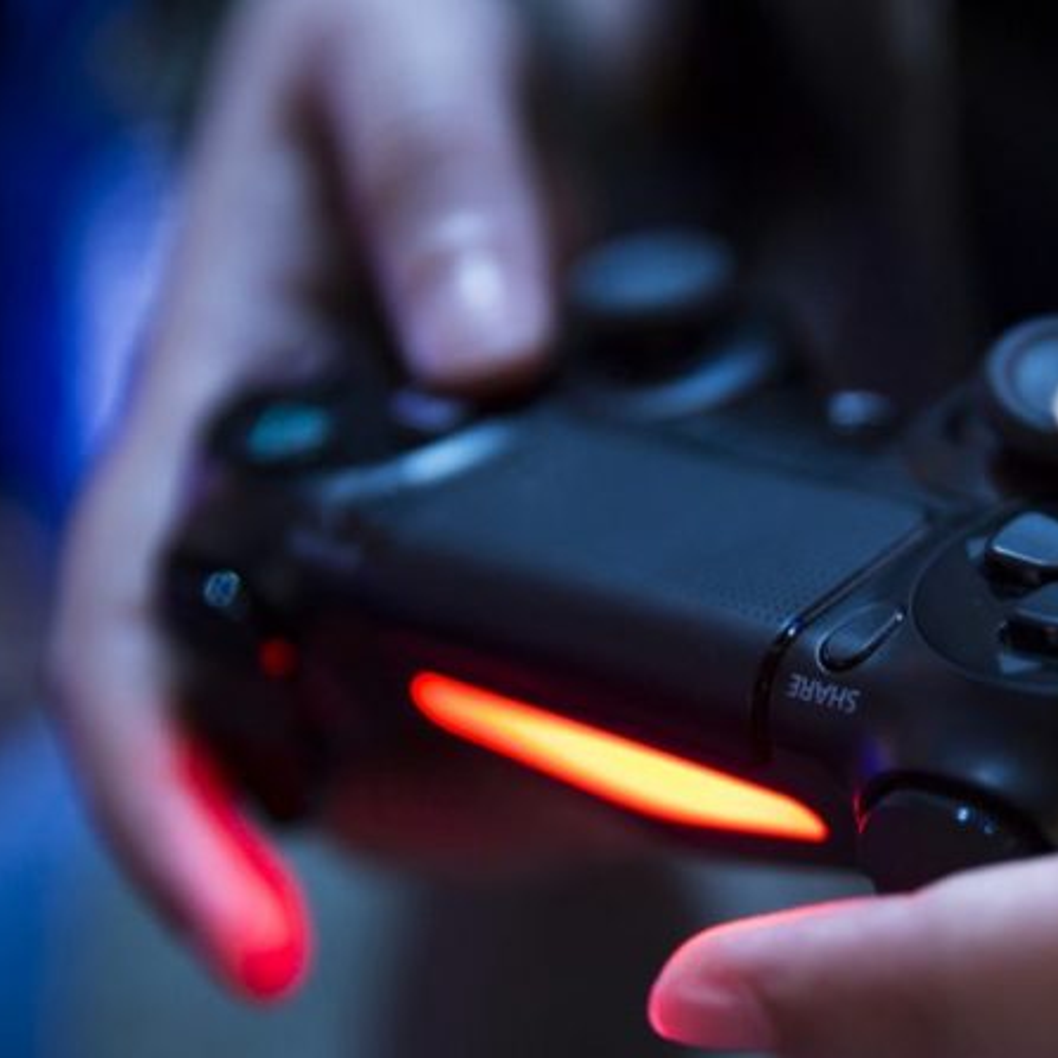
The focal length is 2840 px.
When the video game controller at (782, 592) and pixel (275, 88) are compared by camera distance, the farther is pixel (275, 88).
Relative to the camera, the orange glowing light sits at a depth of 29.2 cm.
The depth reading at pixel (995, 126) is 40.4 cm.
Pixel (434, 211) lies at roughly 36.2 cm from the camera.
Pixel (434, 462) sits 31.7 cm from the camera.
